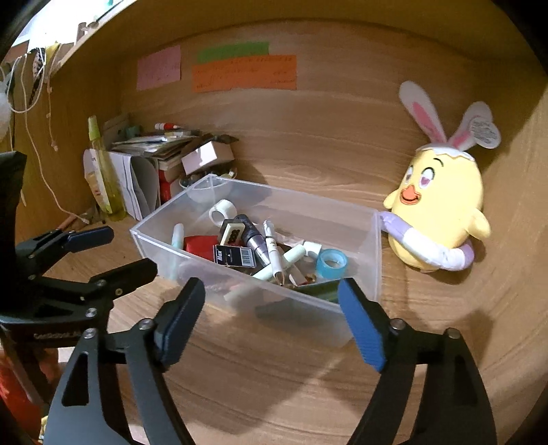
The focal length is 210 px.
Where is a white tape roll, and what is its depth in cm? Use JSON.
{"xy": [222, 213], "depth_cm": 30.8}
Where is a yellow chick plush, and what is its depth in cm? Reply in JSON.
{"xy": [442, 202], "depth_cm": 18.4}
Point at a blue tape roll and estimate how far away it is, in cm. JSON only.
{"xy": [331, 263], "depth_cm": 26.1}
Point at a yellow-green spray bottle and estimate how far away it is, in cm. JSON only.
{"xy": [105, 170], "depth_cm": 29.9}
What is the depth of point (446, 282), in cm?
23.1
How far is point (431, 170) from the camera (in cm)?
19.8
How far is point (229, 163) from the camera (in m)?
0.403
